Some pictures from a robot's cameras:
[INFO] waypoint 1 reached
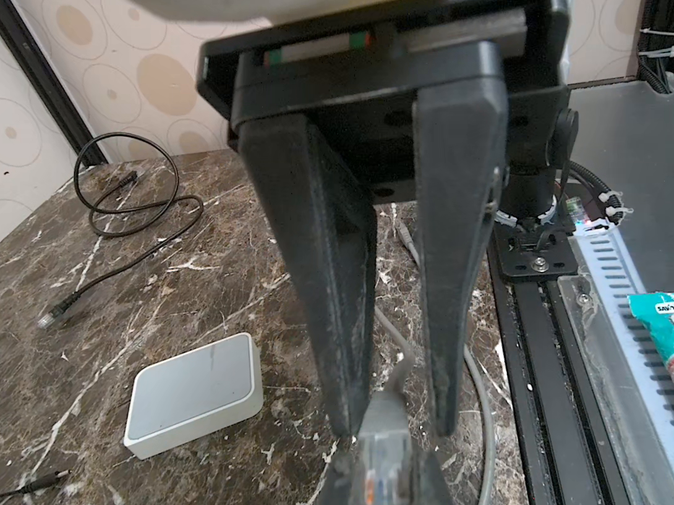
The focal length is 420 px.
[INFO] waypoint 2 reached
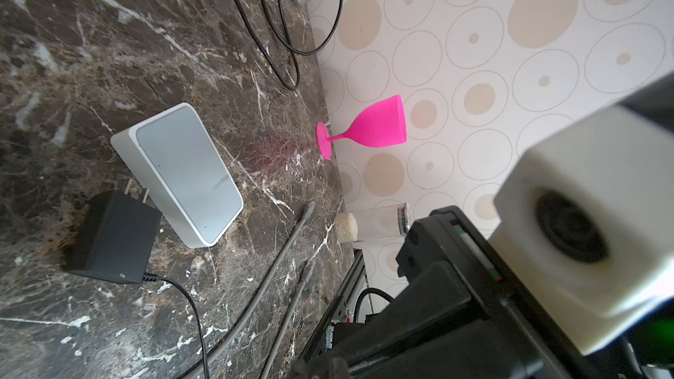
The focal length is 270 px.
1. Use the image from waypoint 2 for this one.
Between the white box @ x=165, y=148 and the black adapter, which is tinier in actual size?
The black adapter
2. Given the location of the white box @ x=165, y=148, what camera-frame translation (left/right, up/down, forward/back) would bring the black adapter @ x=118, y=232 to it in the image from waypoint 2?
Right 0 inches, then up 2 inches, then forward 2 inches
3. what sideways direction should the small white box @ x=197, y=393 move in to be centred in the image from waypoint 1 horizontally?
Right
